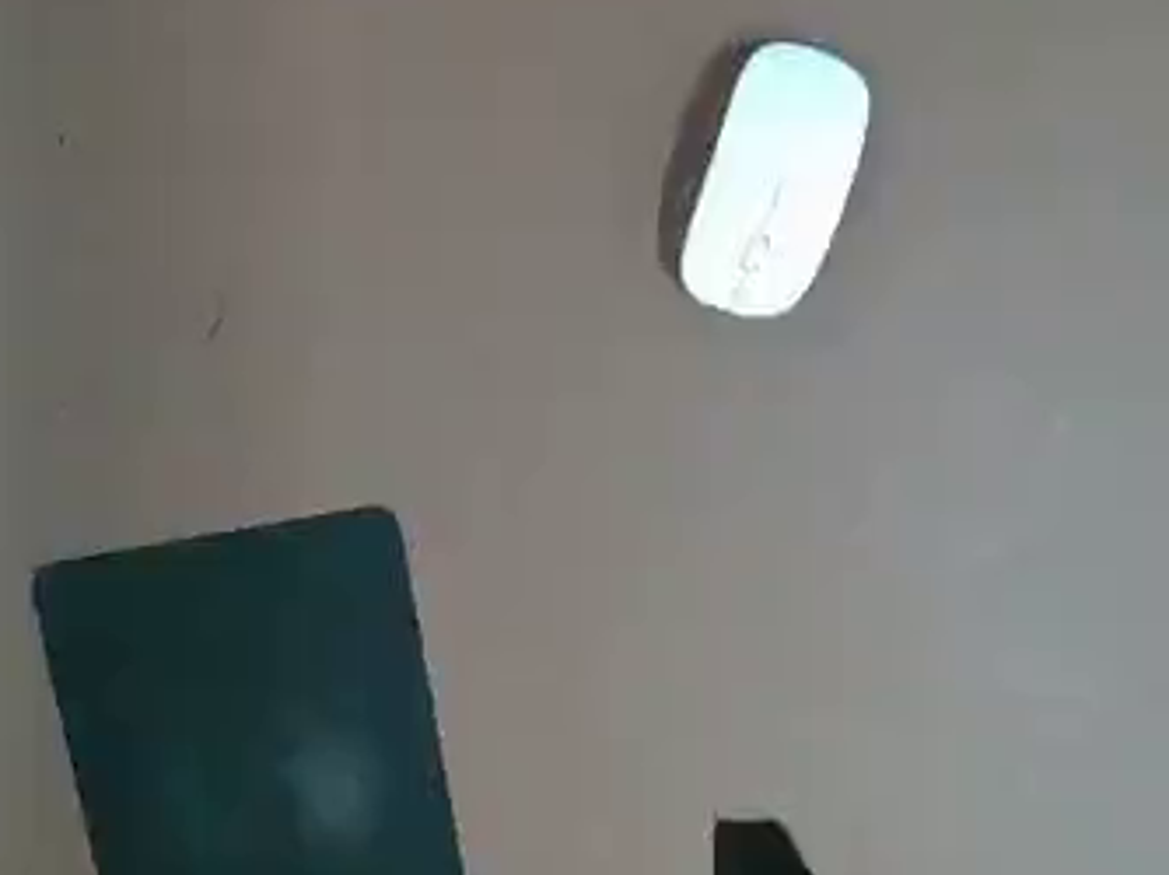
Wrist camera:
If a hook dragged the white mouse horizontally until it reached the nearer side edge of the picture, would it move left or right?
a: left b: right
b: right
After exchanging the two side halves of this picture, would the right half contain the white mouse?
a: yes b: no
b: no
